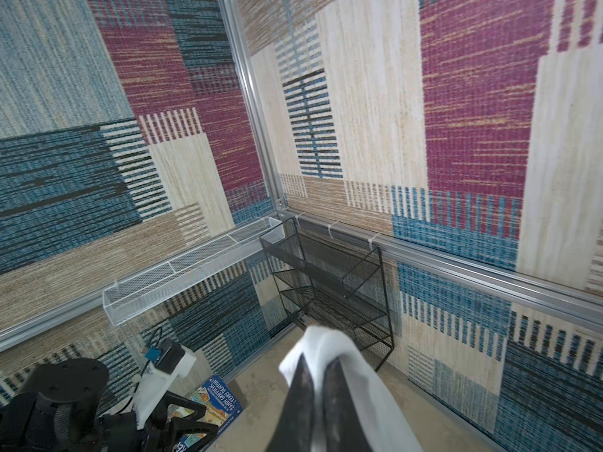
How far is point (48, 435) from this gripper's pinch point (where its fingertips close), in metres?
0.329

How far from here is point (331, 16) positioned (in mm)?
438

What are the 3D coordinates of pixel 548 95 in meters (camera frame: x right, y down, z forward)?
(0.275, -0.136, 0.262)

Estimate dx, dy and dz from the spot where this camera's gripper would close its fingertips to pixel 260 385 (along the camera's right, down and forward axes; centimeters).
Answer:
(-12.2, 38.4, 66.2)

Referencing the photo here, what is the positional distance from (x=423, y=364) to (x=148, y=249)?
2.425 ft

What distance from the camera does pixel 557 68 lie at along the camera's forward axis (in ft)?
0.817

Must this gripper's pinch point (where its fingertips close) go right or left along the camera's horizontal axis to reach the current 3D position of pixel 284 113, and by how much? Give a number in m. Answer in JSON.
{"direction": "left", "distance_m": 0.047}

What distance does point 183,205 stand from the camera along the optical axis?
69.7 cm

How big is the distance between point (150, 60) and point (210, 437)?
703 mm

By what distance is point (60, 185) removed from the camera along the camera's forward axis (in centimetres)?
54.9

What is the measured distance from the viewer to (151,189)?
0.645 meters

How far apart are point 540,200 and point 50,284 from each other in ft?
2.915

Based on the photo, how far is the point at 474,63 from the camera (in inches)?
11.92

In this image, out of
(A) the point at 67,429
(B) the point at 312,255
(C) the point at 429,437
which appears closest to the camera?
(A) the point at 67,429

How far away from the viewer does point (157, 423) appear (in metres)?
0.345

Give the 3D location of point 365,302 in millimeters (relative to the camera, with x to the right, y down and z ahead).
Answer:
(180, 200, 705)

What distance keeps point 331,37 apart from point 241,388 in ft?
2.804

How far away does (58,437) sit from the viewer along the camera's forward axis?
0.262 metres

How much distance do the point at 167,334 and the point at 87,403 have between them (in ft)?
1.654

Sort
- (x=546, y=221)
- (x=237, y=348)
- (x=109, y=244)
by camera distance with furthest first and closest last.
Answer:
(x=237, y=348)
(x=109, y=244)
(x=546, y=221)

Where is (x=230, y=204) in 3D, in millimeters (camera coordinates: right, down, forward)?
(-209, -60, 773)

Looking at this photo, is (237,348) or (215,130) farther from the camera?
(237,348)

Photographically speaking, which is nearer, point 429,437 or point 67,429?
point 67,429

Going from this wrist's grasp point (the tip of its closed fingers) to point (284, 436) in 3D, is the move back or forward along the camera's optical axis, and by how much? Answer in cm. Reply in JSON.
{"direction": "back", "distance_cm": 3.5}

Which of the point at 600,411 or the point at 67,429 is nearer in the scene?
the point at 67,429

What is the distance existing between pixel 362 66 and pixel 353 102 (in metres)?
0.059

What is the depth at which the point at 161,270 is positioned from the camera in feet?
2.175
